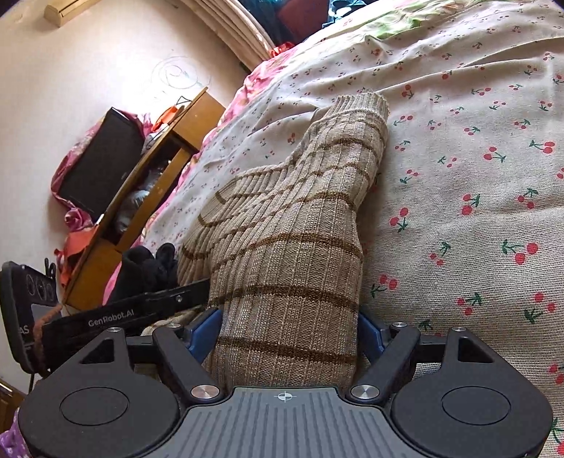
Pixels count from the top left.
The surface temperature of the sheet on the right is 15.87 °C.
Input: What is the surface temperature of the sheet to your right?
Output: 15.87 °C
Input: Let me know the depth of the surface at (457, 69). Answer in millimeters.
Output: 182
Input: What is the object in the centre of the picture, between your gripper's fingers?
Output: It is a piece of brown striped fabric, bunched up.
Input: Say the depth of the surface at (315, 77). Answer in millimeters.
Output: 410
Input: So how far away from us is the surface at (249, 72) in this picture? Answer in millimeters.
Output: 2256
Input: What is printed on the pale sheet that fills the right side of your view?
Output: Small red cherries with green leaves
Input: What's nearer the camera in this picture, the surface at (504, 330) or the wooden desk @ (154, 177)?
Output: surface at (504, 330)
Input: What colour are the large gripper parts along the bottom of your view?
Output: They are mostly black.
